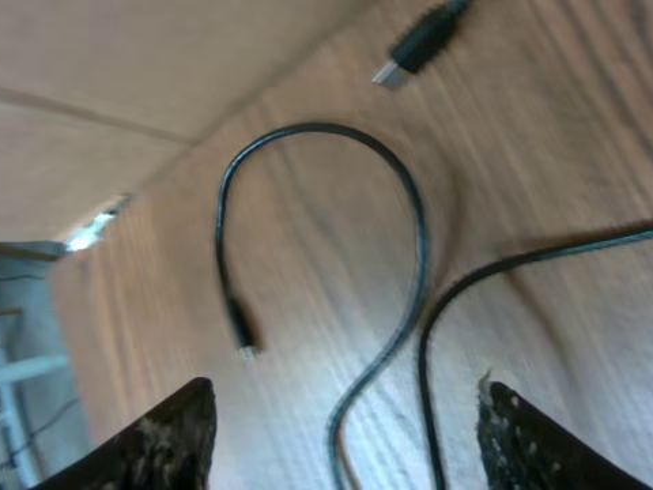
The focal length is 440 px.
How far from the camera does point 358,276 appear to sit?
0.222 m

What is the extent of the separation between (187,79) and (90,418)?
0.274 m

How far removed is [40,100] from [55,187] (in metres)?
0.078

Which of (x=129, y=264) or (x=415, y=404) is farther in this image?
(x=129, y=264)

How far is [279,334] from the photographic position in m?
0.249

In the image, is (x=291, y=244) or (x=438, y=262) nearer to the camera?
(x=438, y=262)

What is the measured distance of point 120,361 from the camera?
0.328 m

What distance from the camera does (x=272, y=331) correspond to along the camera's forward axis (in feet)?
0.825

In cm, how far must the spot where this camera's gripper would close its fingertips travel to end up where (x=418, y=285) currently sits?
11.7

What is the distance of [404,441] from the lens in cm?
21.0

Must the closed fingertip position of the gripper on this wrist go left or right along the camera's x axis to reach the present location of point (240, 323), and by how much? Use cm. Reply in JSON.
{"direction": "left", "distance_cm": 5.5}

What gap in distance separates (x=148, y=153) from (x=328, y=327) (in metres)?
0.151

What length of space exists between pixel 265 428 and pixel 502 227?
0.172 m

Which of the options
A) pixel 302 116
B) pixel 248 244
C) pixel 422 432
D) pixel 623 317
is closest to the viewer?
pixel 623 317

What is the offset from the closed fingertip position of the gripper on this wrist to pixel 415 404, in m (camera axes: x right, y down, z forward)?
(0.038, 0.042, 0.111)

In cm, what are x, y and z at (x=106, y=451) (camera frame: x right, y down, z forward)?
(-3.1, 2.9, 6.4)

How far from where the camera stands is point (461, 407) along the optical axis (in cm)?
19.4

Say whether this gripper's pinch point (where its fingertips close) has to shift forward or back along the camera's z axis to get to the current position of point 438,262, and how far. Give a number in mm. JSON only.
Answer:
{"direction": "forward", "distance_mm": 104}

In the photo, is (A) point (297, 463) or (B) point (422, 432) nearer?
(B) point (422, 432)

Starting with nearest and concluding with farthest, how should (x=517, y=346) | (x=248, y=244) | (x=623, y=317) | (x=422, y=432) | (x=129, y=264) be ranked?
1. (x=623, y=317)
2. (x=517, y=346)
3. (x=422, y=432)
4. (x=248, y=244)
5. (x=129, y=264)

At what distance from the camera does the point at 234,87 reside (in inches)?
9.52

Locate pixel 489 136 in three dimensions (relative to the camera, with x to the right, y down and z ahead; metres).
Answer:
(0.070, -0.047, 0.187)

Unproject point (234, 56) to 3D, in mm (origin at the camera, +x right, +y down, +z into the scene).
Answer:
(-45, -93, 221)

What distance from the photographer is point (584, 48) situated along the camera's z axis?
0.167 meters

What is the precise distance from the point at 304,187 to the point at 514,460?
18.4 centimetres

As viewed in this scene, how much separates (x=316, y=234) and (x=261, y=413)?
4.30 inches

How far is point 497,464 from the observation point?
8.1 centimetres
